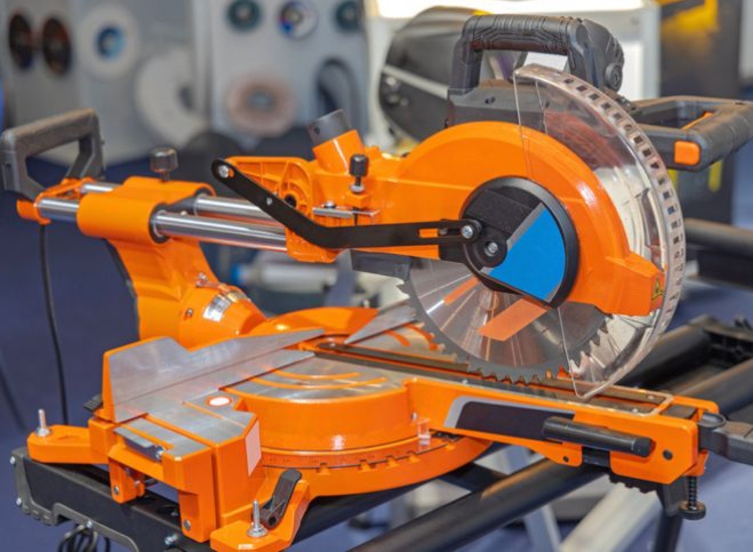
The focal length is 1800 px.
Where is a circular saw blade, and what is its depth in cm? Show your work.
Location: (571, 323)
Endpoints: (512, 377), (627, 115)
Size in pixels = √((627 − 512)² + (377 − 115)²) = 286 px
Actual size ≈ 26.6 cm
Distance from the camera = focal length × actual size ÷ size in pixels = 1800 × 26.6 ÷ 286 = 167.4 cm
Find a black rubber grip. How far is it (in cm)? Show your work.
Location: (540, 39)
Endpoints: (456, 43), (620, 49)
Size in pixels = √((620 − 456)² + (49 − 43)²) = 164 px
Actual size ≈ 15.3 cm
Distance from the camera = focal length × actual size ÷ size in pixels = 1800 × 15.3 ÷ 164 = 167.9 cm
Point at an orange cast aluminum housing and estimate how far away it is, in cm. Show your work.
Location: (451, 188)
Endpoints: (231, 158), (662, 272)
Size in pixels = √((662 − 231)² + (272 − 158)²) = 446 px
Actual size ≈ 41.7 cm
Distance from the camera = focal length × actual size ÷ size in pixels = 1800 × 41.7 ÷ 446 = 168.3 cm
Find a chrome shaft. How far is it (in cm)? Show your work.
Location: (194, 225)
Endpoints: (40, 200), (284, 232)
Size in pixels = √((284 − 40)² + (232 − 200)²) = 246 px
Actual size ≈ 25.4 cm
Distance from the camera = focal length × actual size ÷ size in pixels = 1800 × 25.4 ÷ 246 = 185.9 cm
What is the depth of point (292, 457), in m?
1.743
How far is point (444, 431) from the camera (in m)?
1.781
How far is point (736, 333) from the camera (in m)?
2.061
